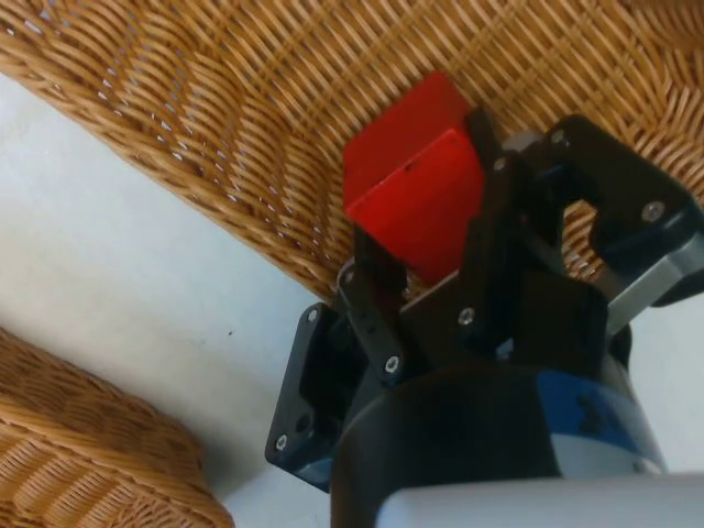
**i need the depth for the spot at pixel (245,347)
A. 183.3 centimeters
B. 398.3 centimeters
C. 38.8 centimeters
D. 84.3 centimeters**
C

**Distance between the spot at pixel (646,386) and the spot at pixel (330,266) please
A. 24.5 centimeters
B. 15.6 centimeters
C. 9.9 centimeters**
A

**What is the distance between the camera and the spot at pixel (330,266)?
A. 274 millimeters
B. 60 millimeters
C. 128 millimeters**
A

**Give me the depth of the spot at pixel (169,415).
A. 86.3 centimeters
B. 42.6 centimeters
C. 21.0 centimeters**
B

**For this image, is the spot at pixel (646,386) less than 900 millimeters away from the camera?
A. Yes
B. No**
A

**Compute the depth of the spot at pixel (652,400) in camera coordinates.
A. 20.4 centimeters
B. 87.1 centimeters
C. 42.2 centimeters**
C

